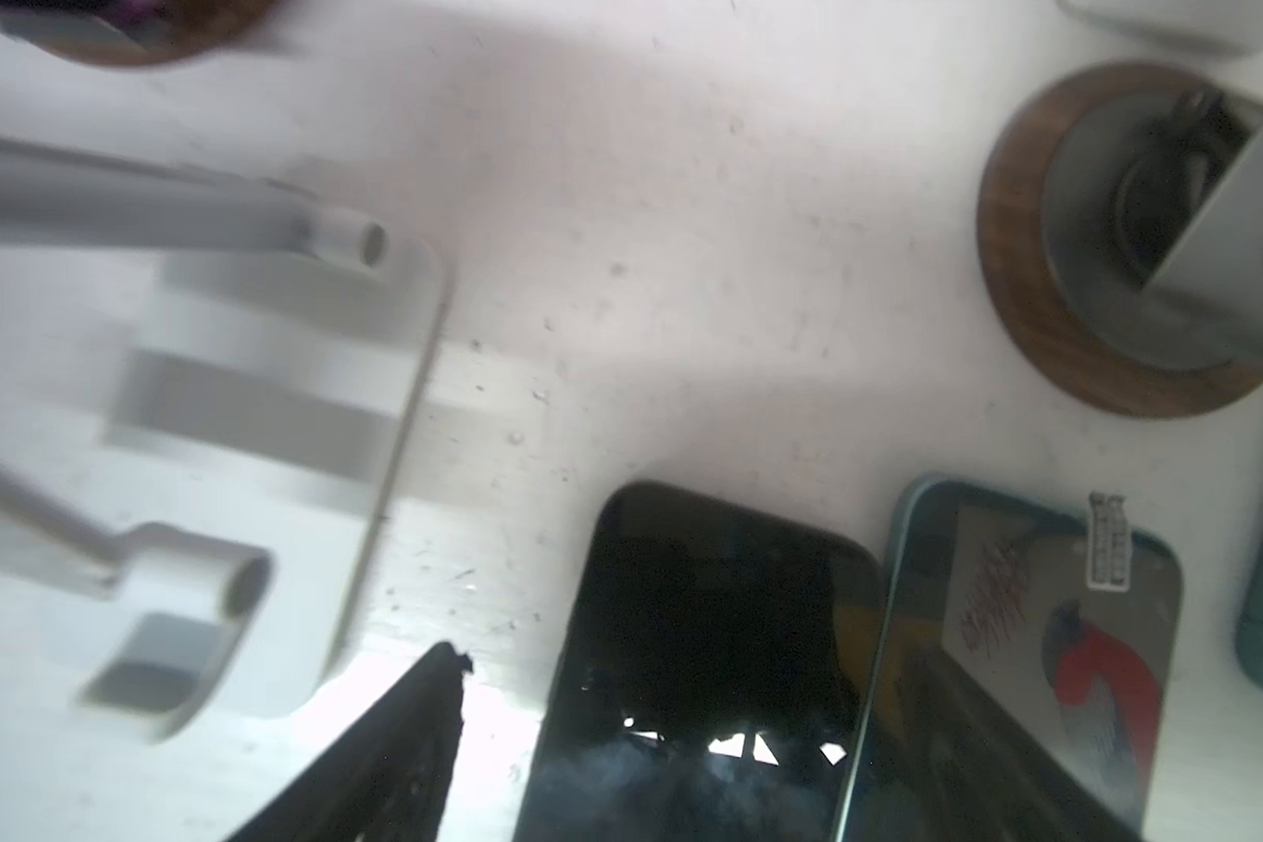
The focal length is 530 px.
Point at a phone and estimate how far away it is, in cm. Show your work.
Pixel: (703, 718)
Endpoints: (562, 657), (857, 733)
Apparent span = √((857 - 562)² + (733 - 657)²) = 305 px
True span ≈ 7.3 cm
Distance = focal length · true span / apparent span = 530 · 7.3 / 305 = 12.7 cm
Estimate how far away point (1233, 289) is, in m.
0.092
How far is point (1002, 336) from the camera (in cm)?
14.4
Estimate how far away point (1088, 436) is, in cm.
14.3
